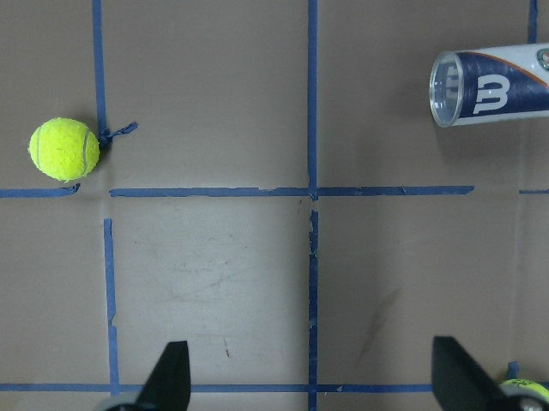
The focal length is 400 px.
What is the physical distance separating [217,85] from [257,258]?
0.670 ft

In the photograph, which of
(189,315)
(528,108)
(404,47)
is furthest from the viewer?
(189,315)

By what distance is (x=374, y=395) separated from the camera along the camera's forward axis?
19.04 inches

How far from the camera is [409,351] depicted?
0.478 meters

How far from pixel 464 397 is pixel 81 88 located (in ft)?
1.548

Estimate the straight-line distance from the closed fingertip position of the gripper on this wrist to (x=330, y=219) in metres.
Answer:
0.309

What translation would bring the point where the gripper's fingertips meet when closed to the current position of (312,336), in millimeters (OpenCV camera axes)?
(29, 100, 316)

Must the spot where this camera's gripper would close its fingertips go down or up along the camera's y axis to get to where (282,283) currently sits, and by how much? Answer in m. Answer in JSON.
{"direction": "down", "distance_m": 0.036}

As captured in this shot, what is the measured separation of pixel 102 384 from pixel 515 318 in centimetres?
50.6

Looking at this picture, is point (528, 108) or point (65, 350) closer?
point (528, 108)

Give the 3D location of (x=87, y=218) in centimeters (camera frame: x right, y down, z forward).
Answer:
(-22.4, 1.6, 46.4)

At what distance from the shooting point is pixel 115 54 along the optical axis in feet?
1.460

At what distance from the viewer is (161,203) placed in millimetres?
462

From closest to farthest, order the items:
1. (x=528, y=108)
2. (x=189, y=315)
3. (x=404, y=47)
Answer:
(x=528, y=108) < (x=404, y=47) < (x=189, y=315)

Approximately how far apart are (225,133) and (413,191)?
226 millimetres

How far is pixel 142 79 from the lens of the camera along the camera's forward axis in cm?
44.8

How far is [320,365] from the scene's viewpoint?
1.575 feet

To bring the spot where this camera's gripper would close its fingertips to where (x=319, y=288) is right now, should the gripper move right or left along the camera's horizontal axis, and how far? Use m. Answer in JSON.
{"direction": "right", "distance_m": 0.037}

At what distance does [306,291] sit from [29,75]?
0.403 m

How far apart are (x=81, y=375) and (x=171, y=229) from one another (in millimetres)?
215

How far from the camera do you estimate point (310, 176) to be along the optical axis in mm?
458

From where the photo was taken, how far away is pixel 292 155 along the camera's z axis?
1.494 ft

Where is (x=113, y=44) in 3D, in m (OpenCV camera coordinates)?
(-0.184, -0.180, 0.444)

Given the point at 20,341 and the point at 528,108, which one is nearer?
the point at 528,108

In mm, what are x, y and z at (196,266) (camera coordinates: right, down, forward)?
(-96, 73, 469)

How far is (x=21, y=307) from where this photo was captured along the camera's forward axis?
1.560 ft

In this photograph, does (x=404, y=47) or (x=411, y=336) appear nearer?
(x=404, y=47)
